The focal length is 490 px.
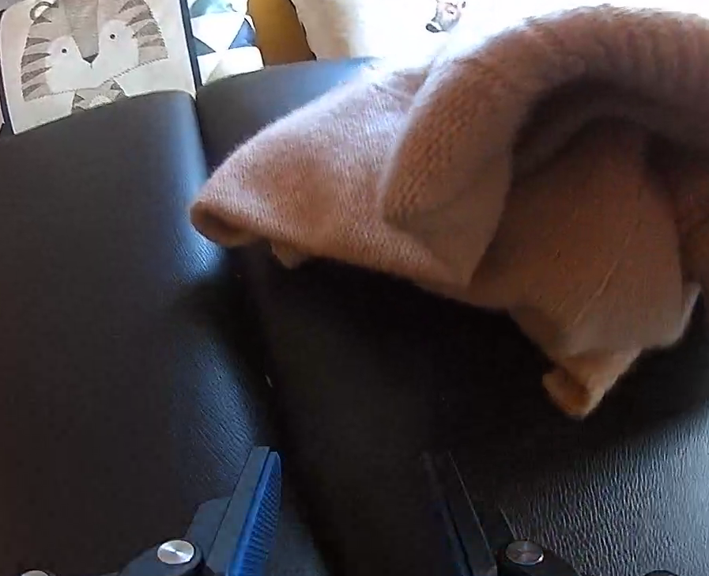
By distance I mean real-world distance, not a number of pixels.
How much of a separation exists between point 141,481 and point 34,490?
0.05 meters

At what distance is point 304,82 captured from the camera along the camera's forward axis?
376 millimetres

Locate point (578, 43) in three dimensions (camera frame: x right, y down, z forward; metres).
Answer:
(0.050, -0.055, 0.090)

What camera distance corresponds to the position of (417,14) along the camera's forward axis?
735mm

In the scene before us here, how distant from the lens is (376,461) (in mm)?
156

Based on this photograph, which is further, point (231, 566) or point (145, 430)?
point (145, 430)

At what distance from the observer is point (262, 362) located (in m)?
0.19

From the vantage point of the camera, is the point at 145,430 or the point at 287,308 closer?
the point at 145,430

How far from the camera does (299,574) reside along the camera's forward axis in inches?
5.08

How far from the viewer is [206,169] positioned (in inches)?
11.51

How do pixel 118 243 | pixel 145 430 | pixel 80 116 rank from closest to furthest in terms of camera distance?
pixel 145 430 < pixel 118 243 < pixel 80 116

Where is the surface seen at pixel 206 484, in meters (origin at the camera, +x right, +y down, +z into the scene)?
(-0.050, 0.065, 0.148)

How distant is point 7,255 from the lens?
233mm

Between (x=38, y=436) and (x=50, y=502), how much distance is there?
1.21 inches

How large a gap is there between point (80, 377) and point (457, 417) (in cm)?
15.2

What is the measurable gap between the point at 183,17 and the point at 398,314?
27.11 inches

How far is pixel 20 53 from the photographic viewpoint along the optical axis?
0.57m

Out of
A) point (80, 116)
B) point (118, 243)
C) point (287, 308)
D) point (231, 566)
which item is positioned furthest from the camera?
point (80, 116)

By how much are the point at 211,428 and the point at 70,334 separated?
8.8 centimetres

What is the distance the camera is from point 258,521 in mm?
90

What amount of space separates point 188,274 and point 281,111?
0.17m

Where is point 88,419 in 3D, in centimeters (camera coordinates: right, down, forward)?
(-10.3, 4.9, 16.3)

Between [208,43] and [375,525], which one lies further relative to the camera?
[208,43]
